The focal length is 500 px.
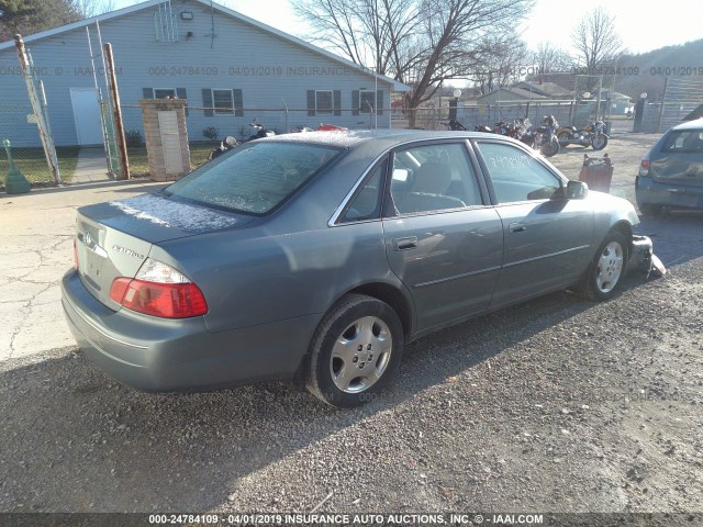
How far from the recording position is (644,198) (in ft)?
26.2

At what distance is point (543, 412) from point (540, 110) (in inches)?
1141

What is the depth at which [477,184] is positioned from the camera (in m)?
3.54

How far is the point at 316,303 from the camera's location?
2.63m

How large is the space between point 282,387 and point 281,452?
66 cm

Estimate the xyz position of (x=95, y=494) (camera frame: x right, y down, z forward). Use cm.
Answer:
(-118, 106, 229)

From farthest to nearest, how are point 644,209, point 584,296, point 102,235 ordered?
point 644,209 → point 584,296 → point 102,235

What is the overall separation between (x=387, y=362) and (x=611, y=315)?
2386 millimetres

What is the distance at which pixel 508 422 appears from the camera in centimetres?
285

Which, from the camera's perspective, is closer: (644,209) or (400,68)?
(644,209)

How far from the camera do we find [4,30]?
32938 millimetres

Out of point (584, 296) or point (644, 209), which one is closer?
point (584, 296)

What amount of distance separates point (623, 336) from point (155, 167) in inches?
409

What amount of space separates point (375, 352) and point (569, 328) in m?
1.96

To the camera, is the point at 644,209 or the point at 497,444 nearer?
the point at 497,444

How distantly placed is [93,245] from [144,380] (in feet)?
2.90

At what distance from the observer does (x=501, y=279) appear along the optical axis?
11.8 ft

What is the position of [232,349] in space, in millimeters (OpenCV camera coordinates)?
(-581, 420, 2426)

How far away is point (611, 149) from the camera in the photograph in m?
19.8

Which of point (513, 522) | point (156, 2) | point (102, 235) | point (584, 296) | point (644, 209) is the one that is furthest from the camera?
point (156, 2)

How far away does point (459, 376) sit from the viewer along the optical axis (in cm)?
334

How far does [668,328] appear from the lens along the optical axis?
4.08m

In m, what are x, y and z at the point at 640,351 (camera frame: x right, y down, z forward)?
(2.14, 0.65, 3.69)
